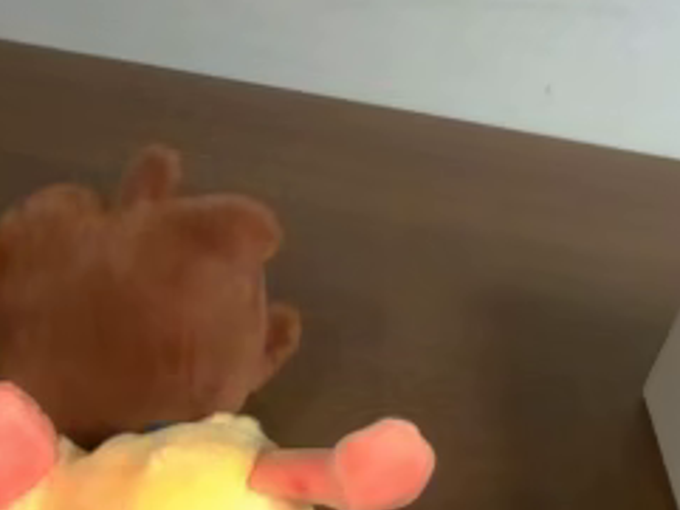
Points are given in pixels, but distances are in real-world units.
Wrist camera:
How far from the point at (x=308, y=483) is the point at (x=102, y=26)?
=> 45.6 centimetres
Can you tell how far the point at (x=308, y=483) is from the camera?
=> Roughly 22.6 centimetres from the viewpoint.
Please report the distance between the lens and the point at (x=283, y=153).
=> About 54.1 centimetres from the camera.
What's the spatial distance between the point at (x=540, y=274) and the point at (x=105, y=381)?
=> My estimate is 26.3 centimetres.
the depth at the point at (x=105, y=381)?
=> Depth: 28.9 centimetres.
